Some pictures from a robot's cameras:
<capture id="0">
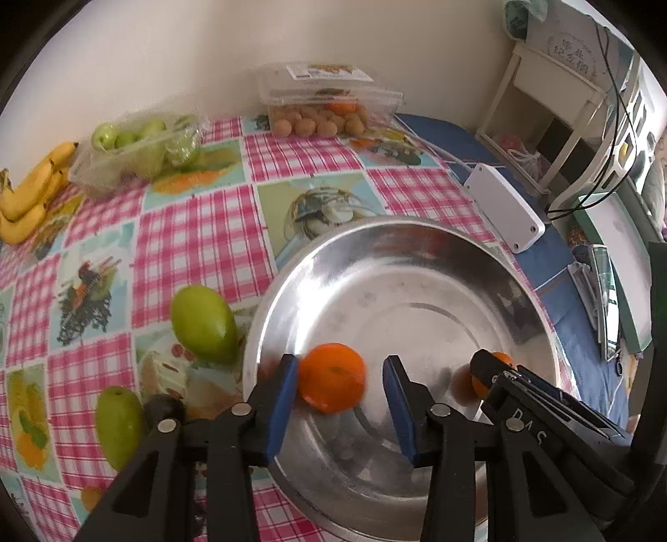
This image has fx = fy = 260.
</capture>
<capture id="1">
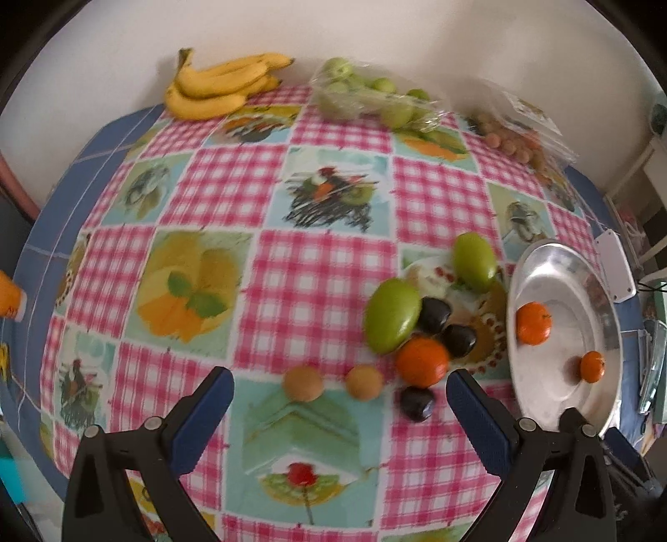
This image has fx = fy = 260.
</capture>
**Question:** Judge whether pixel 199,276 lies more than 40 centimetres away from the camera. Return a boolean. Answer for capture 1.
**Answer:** false

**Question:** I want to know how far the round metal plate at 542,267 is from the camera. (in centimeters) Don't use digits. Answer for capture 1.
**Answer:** twenty-two centimetres

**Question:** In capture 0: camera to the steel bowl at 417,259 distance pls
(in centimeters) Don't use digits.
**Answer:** twenty-one centimetres

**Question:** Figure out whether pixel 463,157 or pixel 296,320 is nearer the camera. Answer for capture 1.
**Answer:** pixel 296,320

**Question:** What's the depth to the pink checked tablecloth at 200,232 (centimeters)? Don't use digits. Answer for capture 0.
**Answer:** twenty centimetres

